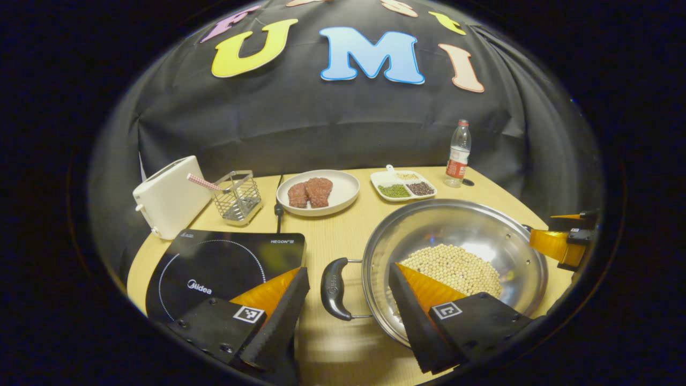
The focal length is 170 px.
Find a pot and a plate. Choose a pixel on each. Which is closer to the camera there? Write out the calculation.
Pot: pixel (458, 223), depth: about 23.7 cm
Plate: pixel (344, 193), depth: about 44.1 cm
Compare the depths: 23.7 < 44.1
Closer: pot
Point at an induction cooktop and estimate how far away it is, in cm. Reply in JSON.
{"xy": [215, 264], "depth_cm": 17.7}
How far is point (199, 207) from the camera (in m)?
0.37
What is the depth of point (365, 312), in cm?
17.2
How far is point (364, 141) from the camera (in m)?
0.55
